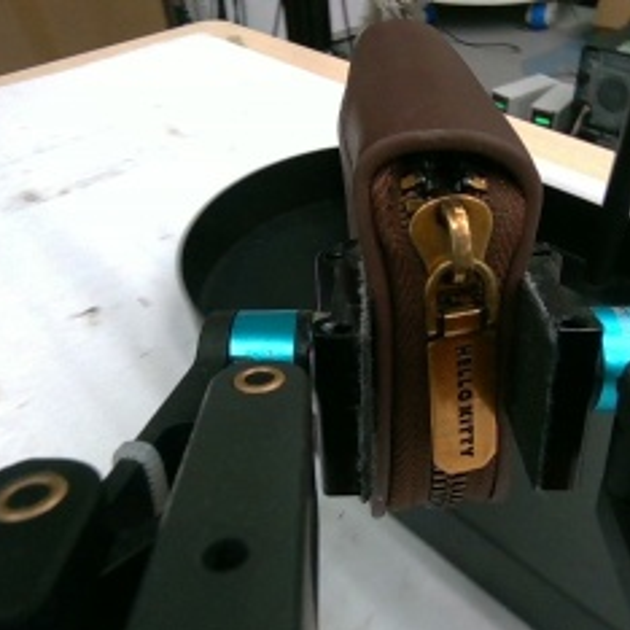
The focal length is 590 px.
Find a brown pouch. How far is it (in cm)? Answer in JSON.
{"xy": [432, 154], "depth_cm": 8.8}
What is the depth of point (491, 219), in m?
0.089
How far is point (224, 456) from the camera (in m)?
0.060
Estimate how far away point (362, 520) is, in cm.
17.8
